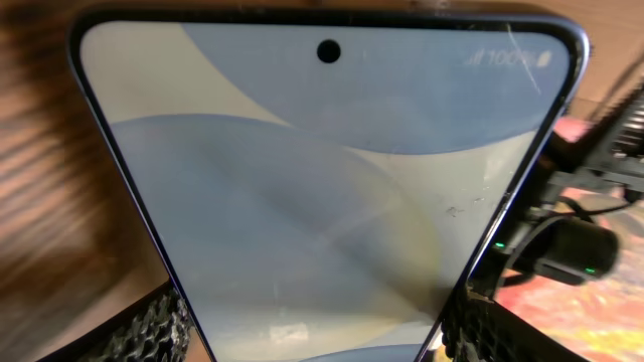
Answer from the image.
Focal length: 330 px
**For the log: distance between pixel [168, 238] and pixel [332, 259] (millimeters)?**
39 millimeters

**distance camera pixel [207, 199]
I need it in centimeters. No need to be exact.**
7 centimeters

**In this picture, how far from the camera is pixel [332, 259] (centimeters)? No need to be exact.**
8 centimeters

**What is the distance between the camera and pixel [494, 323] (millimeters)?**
70 millimeters

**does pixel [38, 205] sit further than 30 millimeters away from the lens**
yes

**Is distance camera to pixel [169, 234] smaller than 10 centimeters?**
yes

